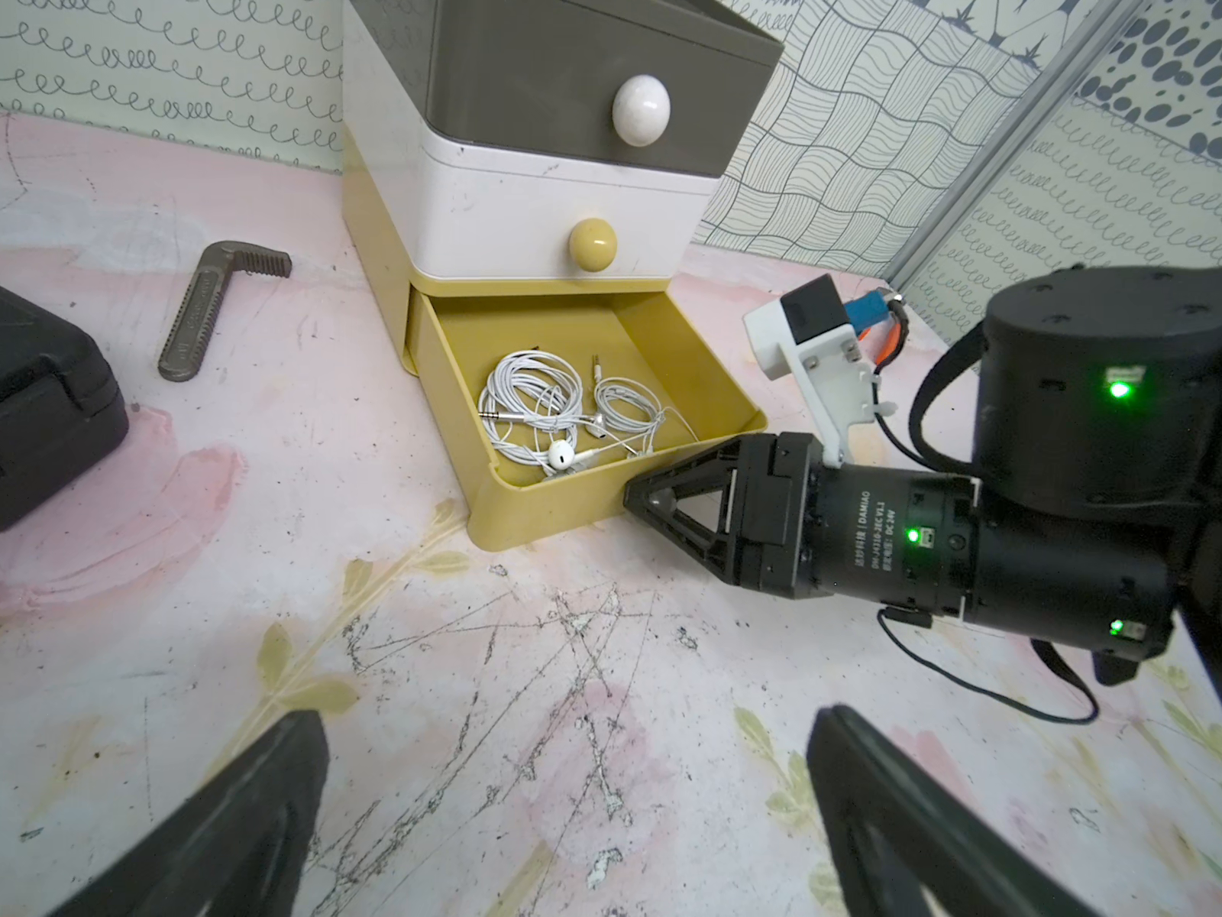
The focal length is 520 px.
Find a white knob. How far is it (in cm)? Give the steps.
Pixel: (641, 103)
Edges: (612, 110), (670, 110)
Apparent size = 670 - 612 = 58 px
True size: about 2.7 cm
Depth = focal length * true size / apparent size = 520 * 2.7 / 58 = 24.2 cm
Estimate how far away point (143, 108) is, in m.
0.433
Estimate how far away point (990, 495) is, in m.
0.202
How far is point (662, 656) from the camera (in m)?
0.277
